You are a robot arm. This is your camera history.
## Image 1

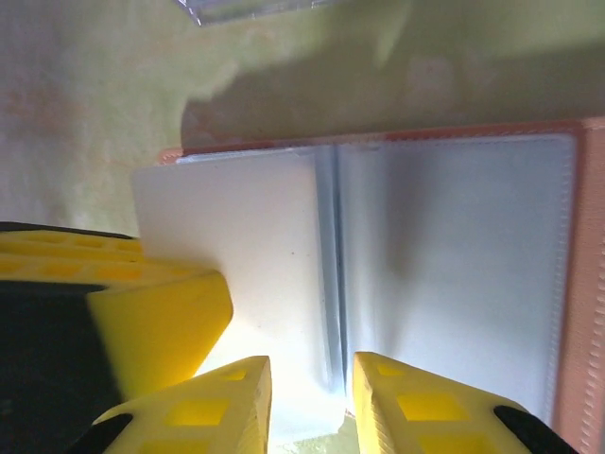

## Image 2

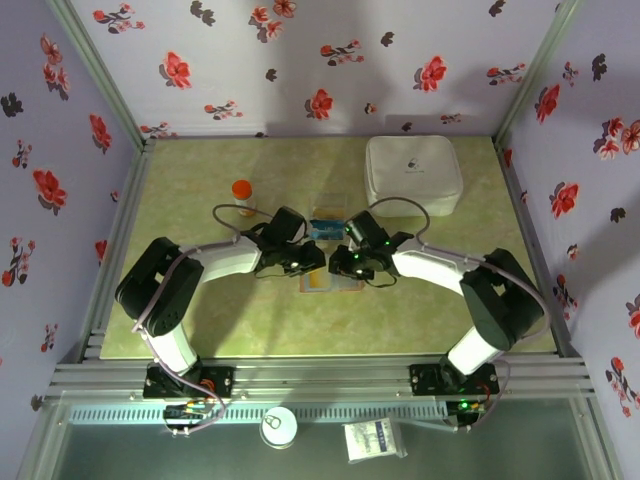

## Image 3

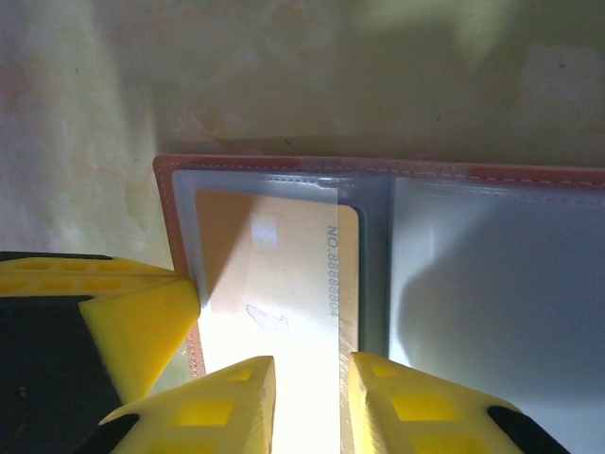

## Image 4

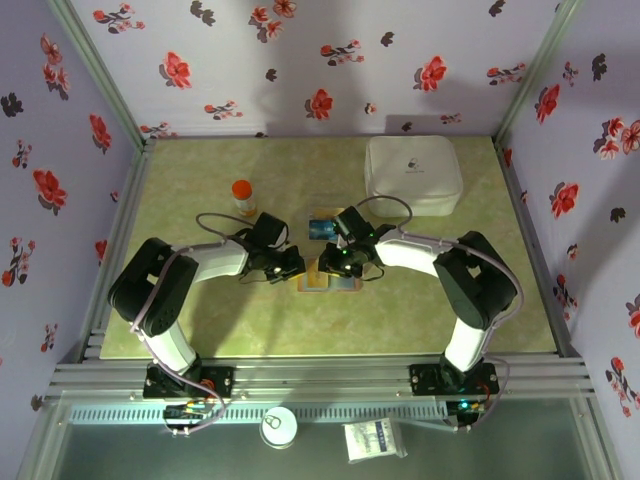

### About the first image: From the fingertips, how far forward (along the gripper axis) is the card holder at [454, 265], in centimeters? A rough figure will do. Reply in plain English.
2 cm.

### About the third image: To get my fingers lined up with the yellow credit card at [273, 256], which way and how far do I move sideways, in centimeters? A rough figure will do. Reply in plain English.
1 cm to the left to line up with the yellow credit card at [273, 256].

